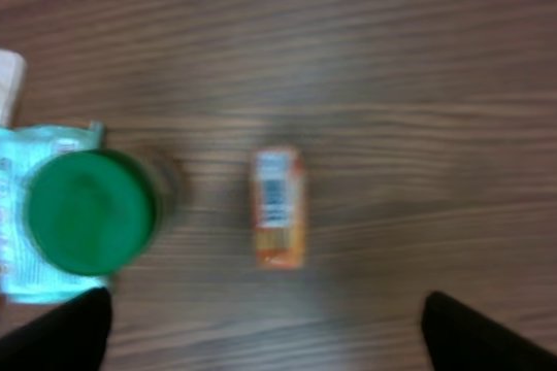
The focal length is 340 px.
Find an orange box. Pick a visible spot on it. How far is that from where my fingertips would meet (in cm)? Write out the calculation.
Where the fingertips would meet: pixel (268, 306), depth ≈ 9.5 cm
Orange box: pixel (277, 176), depth ≈ 19.3 cm
Ahead = object depth - fingertip depth = 19.3 - 9.5 = 9.8 cm
Right of the fingertips ≈ 0.5 cm
Down from the fingertips ≈ -3.9 cm
Total distance = √(ahead² + right² + down²) = √(9.8² + 0.5² + (-3.9)²) = 10.6 cm
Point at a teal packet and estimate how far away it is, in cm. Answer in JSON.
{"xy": [35, 283], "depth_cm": 23.5}
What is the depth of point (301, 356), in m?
0.262
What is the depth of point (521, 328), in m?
0.253
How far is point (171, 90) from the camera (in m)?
0.241
